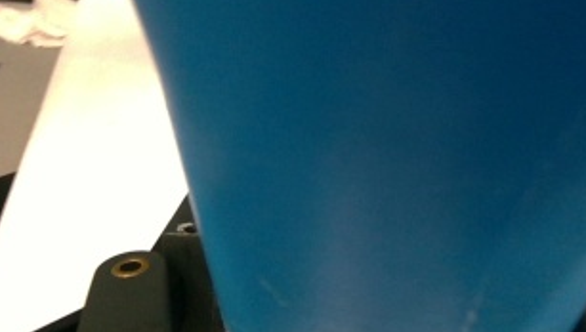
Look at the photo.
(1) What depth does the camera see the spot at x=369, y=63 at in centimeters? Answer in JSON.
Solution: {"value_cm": 3.5}
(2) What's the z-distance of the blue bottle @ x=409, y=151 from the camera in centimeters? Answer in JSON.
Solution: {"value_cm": 4.0}
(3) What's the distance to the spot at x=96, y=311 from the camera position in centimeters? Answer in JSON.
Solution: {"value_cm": 6.6}
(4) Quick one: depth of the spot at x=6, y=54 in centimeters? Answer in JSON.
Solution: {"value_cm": 166.8}
